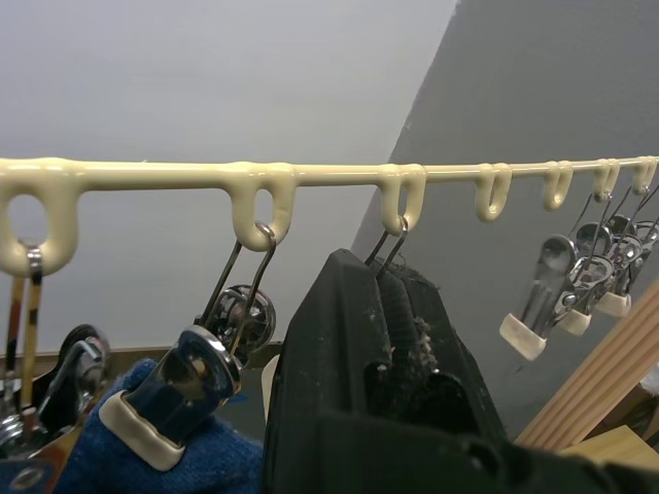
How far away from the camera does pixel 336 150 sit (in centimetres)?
91.0

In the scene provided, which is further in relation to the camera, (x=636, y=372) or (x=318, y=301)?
(x=636, y=372)

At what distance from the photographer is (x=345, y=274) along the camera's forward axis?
0.078 metres

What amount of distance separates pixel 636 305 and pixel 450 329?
39.7 cm

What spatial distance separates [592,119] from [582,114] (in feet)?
0.065

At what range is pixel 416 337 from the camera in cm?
7.0

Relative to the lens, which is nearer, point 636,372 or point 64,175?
point 64,175

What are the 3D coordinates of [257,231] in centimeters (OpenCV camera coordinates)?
(-1.6, -0.3, 9.4)

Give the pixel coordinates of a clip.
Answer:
(387, 241)

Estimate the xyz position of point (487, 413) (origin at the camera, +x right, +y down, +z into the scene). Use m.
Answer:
(0.025, 0.026, 0.062)

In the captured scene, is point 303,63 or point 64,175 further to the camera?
point 303,63

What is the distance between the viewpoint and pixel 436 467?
46 mm

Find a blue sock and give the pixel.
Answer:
(218, 459)

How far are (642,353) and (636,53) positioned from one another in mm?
448

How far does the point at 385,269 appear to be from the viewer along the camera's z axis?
8.6 centimetres

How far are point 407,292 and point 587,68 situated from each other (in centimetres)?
72.8

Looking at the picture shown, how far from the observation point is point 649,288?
35.8 centimetres

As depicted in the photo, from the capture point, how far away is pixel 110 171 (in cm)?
8.0

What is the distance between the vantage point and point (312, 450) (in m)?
0.050
